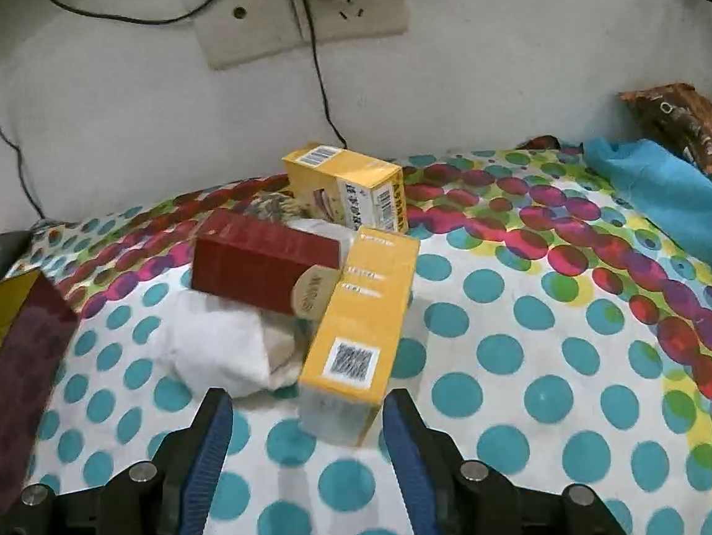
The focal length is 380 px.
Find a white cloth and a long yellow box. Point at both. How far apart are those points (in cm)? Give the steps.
White cloth: at (240, 348), depth ≈ 16.8 cm
Long yellow box: at (354, 348), depth ≈ 13.6 cm
Offset across the image ≈ 4.7 cm
Depth offset = 16.8 - 13.6 = 3.2 cm
Straight-line distance = √(offset across the image² + depth offset²) = √(4.7² + 3.2²) = 5.7 cm
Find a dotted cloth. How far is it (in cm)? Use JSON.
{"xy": [571, 348], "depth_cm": 16.1}
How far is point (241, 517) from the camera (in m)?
0.15
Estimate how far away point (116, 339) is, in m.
0.25
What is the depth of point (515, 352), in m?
0.17
